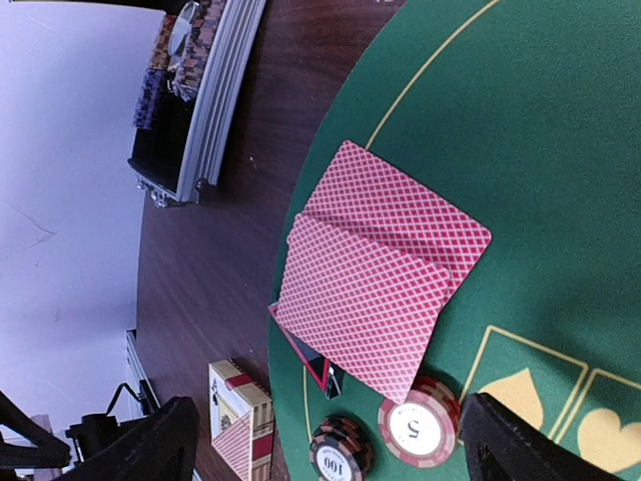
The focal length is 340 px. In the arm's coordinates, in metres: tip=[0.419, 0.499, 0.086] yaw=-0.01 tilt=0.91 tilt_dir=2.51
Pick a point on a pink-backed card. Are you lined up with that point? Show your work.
Pink-backed card: pixel (362, 300)
Where the gripper would land if lowered straight down: (429, 371)
Error right in the image ≈ -0.029 m
Error up in the image ≈ 0.031 m
Image right, in the arm's axes = (cos(yaw), sin(yaw)) = (cos(-0.01), sin(-0.01)) = (1.000, -0.010)
Image up, in the arm's axes = (-sin(yaw), cos(yaw)) = (0.010, 1.000)
Move = error right · image right + error up · image up = -0.029 · (1.000, -0.010) + 0.031 · (0.010, 1.000) = (-0.029, 0.031) m
New position = tip + move = (0.419, 0.499) + (-0.029, 0.031) = (0.390, 0.530) m
Length of the move = √((-0.029)² + 0.031²) = 0.042 m
Lined up (within 0.02 m)? 0.042 ≥ 0.02, so no
